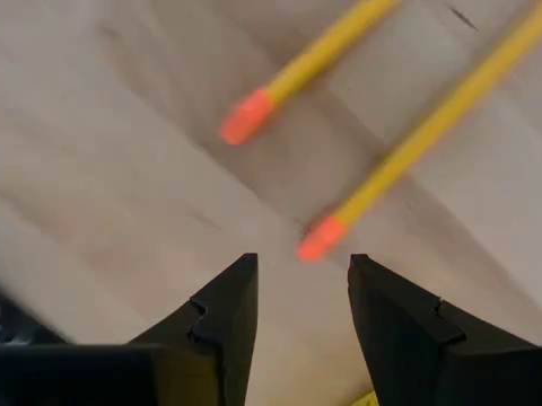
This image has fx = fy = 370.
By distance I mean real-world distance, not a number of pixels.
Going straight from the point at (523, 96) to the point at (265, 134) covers 92 millimetres.
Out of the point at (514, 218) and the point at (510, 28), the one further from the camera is the point at (514, 218).
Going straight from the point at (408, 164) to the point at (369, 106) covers 26 millimetres.
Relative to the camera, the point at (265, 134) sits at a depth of 145 millimetres.
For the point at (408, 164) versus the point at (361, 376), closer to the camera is the point at (408, 164).
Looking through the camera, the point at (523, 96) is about 125 millimetres away.
